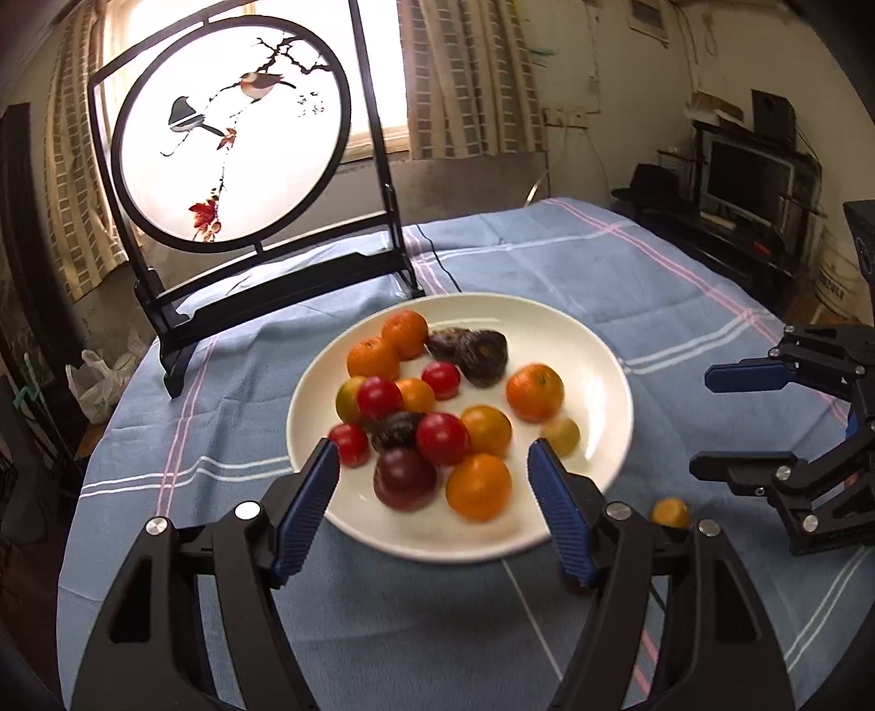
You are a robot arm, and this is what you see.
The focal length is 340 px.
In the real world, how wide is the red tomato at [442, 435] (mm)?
30 mm

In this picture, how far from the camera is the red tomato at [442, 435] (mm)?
181 mm

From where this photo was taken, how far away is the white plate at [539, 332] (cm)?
30.0 cm

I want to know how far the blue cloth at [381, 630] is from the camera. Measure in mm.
141 mm

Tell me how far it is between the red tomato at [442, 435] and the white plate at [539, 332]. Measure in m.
0.165 m

